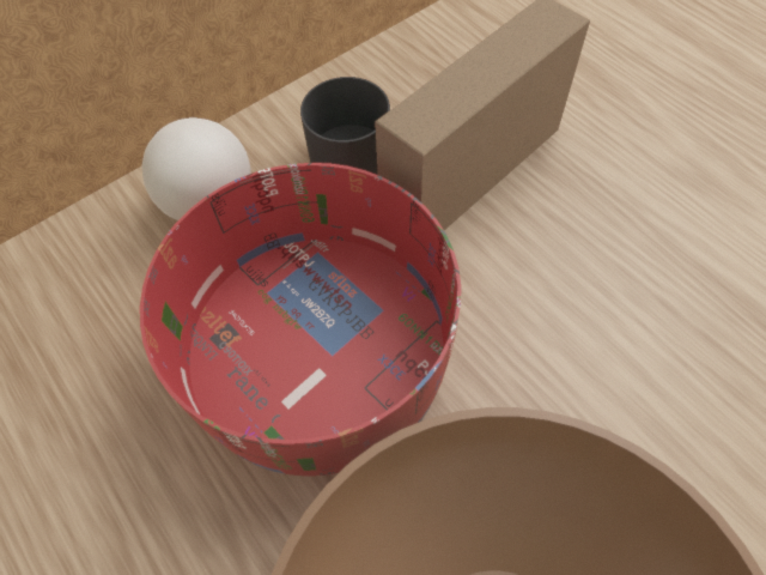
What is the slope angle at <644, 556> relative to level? 47 deg
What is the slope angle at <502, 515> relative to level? 42 deg
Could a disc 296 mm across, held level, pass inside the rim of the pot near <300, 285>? no
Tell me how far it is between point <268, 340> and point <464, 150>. 160 mm
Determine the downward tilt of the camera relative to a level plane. 60 deg
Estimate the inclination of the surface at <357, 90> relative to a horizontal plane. 90 deg
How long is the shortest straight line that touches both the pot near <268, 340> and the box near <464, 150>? 11 mm
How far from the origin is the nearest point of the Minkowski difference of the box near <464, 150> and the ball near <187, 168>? 84 mm
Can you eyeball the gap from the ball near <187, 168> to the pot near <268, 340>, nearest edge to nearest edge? 21 mm
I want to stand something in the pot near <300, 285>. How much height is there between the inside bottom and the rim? 68 mm
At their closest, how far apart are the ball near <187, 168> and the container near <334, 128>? 40 mm
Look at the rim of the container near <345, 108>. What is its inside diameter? 56 mm
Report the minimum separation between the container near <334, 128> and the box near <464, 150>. 26 mm
